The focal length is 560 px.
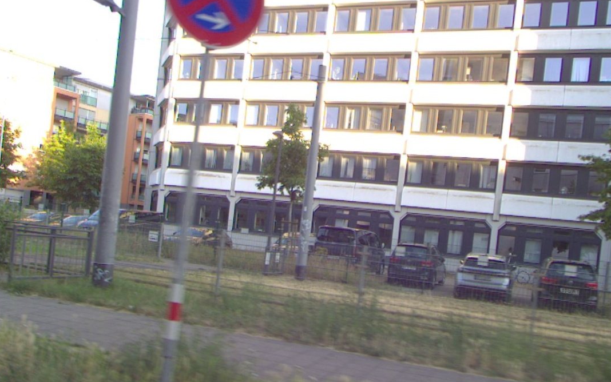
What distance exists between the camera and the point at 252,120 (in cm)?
4111

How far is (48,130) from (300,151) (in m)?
55.3

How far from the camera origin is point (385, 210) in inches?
1429

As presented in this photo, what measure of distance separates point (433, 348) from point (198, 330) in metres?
3.21

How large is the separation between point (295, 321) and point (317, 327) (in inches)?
42.5

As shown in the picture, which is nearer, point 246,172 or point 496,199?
point 496,199

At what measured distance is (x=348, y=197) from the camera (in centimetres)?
3708

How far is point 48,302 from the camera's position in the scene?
28.1 feet

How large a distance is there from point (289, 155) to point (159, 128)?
1127 inches

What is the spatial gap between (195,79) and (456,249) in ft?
110

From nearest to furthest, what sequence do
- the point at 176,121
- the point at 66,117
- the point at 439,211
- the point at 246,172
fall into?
the point at 439,211, the point at 246,172, the point at 176,121, the point at 66,117

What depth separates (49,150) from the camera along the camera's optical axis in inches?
2447

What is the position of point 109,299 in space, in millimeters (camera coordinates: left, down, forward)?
(3078, 1641, 8797)

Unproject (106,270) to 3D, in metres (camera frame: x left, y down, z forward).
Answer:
(3.32, 1.29, 9.36)

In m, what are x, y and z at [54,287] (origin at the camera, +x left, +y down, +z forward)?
(3.97, 1.47, 8.88)

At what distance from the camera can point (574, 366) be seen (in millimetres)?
6880

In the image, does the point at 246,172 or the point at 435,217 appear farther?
the point at 246,172

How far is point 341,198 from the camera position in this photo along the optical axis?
3727cm

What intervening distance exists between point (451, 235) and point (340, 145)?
358 inches

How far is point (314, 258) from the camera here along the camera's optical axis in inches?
810

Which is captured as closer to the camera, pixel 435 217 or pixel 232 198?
pixel 435 217

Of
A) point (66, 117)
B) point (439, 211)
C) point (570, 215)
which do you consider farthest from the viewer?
point (66, 117)

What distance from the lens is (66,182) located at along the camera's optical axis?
46813 mm
